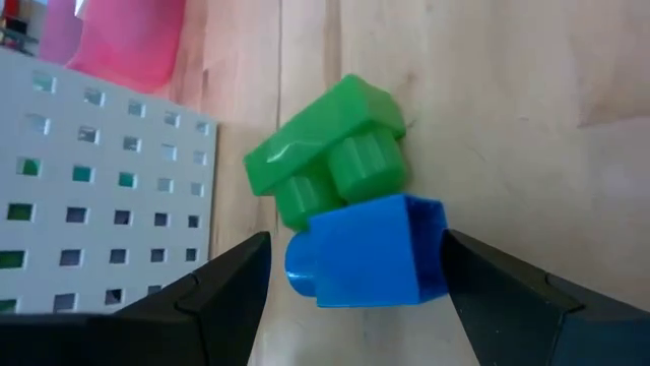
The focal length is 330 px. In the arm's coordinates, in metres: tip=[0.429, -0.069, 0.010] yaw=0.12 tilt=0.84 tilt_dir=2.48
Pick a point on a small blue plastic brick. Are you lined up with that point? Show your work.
Small blue plastic brick: pixel (362, 262)
Spot straight below the gripper: (358, 243)
Gap right in the image ≈ 0.004 m
Gap up in the image ≈ -0.007 m
Image right, in the arm's axes = (cos(yaw), sin(yaw)) = (cos(0.12), sin(0.12)) = (0.993, 0.120)
Image up, in the arm's axes = (-sin(yaw), cos(yaw)) = (-0.120, 0.993)
Move = gap right * image right + gap up * image up = 0.004 * (0.993, 0.120) + (-0.007) * (-0.120, 0.993) = (0.005, -0.006) m
Target = tip + move = (0.429, -0.069) + (0.005, -0.006) = (0.434, -0.075) m
Length of the move = sqrt(0.005^2 + (-0.006)^2) = 0.008 m
Lined up (within 0.02 m)? 0.008 < 0.02, so yes
